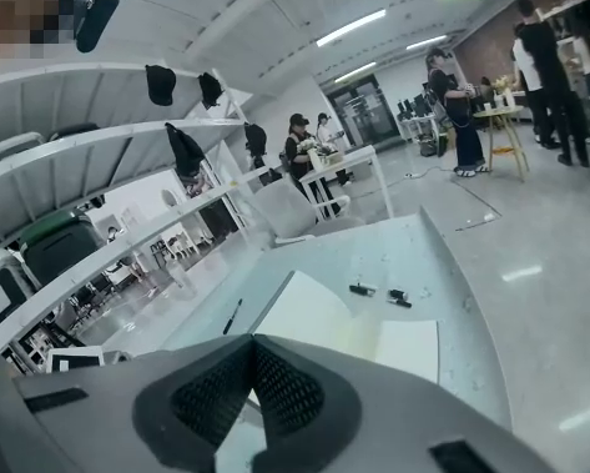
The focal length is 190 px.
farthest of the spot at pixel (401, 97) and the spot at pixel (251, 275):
The spot at pixel (401, 97)
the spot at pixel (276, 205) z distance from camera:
1297 mm
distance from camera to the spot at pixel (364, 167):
3943 mm
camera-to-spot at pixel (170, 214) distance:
648 mm
